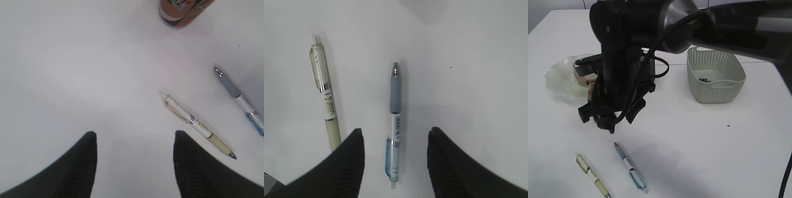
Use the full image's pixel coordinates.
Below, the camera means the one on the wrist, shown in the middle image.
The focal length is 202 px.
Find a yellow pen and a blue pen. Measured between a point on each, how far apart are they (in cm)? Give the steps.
Yellow pen: at (325, 103), depth ≈ 22.7 cm
Blue pen: at (394, 124), depth ≈ 22.6 cm
Offset in the image plane ≈ 8.1 cm
Depth offset = 22.7 - 22.6 = 0.1 cm
Total distance = √(offset in the image plane² + depth offset²) = √(8.1² + 0.1²) = 8.1 cm
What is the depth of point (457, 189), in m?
0.07
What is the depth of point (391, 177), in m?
0.24
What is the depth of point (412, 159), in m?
0.24
